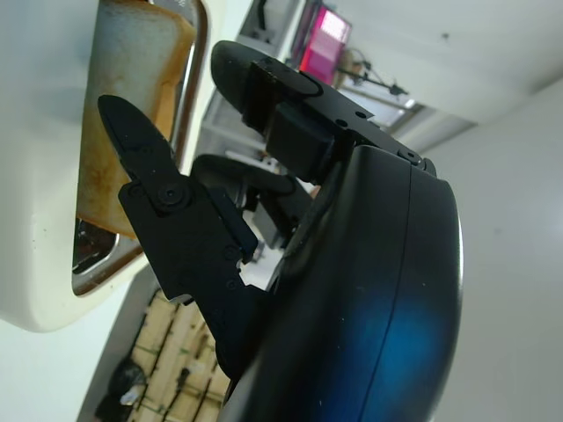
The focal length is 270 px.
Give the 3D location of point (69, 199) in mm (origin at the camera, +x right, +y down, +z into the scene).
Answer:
(-82, -3, 106)

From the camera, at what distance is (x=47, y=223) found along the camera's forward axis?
0.10m

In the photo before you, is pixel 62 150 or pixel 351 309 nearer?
pixel 351 309

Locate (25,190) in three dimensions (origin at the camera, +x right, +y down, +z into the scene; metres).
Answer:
(-0.084, -0.006, 0.088)

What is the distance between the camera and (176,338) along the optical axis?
319.0 centimetres

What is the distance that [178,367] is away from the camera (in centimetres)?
311.5

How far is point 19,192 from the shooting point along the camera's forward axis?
0.09 metres

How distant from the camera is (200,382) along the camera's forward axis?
10.301 ft

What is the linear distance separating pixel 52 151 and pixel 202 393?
382.5 cm

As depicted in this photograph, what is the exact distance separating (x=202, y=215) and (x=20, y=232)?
0.244 feet

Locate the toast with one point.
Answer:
(133, 88)

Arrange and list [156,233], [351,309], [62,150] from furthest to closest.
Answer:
[62,150], [156,233], [351,309]

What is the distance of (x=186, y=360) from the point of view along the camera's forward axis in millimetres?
3163

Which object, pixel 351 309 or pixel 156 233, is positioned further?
pixel 156 233

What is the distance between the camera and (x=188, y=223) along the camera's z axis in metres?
0.07

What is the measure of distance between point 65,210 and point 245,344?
93 millimetres

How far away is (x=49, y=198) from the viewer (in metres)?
0.10

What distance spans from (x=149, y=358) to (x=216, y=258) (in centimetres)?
374.7
